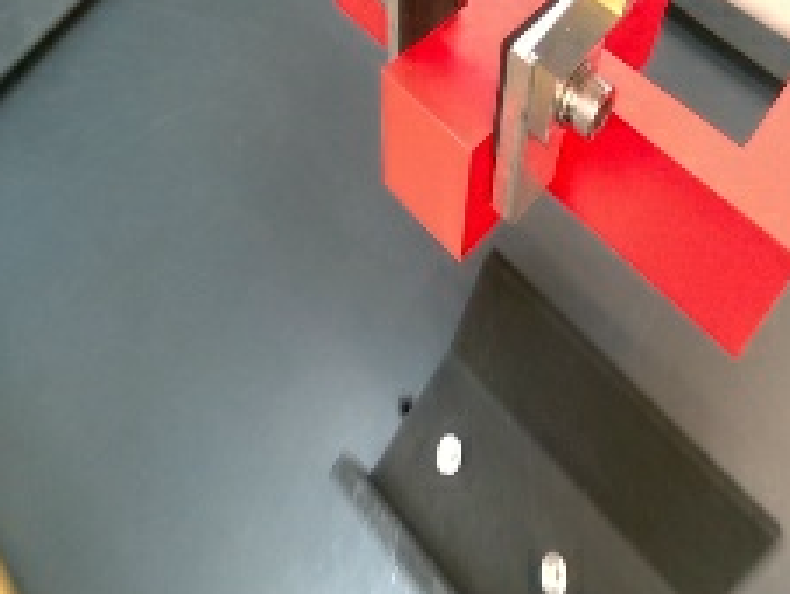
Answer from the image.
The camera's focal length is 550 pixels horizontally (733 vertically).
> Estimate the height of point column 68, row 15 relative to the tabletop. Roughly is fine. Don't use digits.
zero centimetres
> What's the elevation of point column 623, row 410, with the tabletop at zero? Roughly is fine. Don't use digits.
three centimetres
